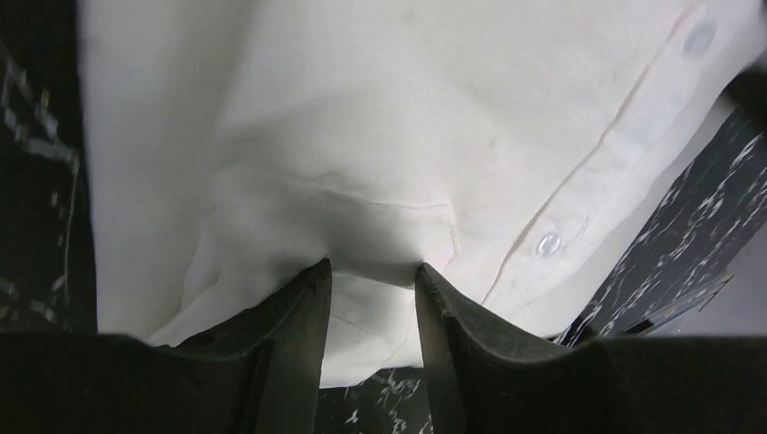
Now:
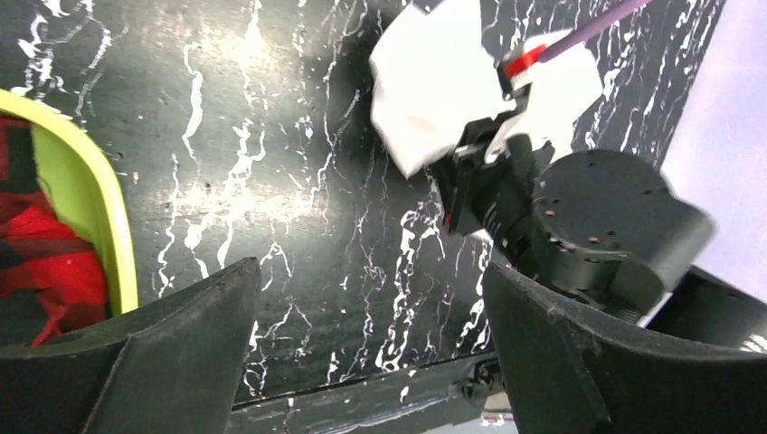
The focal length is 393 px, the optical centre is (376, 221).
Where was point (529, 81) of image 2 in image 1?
out of view
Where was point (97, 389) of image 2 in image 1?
on the gripper
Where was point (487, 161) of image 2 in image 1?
out of view
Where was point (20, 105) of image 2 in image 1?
out of view
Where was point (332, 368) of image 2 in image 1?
out of view
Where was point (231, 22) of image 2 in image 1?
out of view
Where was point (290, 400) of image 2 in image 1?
out of view
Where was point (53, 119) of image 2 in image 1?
out of view
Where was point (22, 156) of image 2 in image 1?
out of view
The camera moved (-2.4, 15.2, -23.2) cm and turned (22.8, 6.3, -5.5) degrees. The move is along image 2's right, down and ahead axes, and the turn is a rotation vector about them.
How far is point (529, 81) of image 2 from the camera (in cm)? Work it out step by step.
Same point in image 1: out of view, so can't triangulate
Depth ≈ 22.0 cm
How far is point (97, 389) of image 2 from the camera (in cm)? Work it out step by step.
Same point in image 1: it moves with the camera, so can't triangulate
Depth ≈ 6.3 cm
